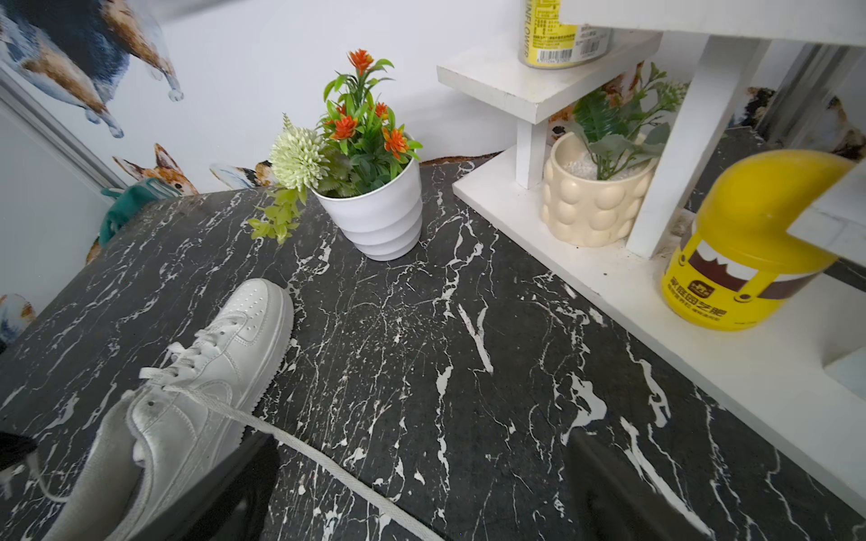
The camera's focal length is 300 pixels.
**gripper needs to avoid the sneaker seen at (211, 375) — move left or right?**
Right.

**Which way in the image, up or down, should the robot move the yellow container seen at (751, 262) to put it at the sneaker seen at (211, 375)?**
Down.

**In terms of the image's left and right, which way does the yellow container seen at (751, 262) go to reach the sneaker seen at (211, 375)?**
Left.

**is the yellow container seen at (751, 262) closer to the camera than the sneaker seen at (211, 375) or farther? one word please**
Closer.

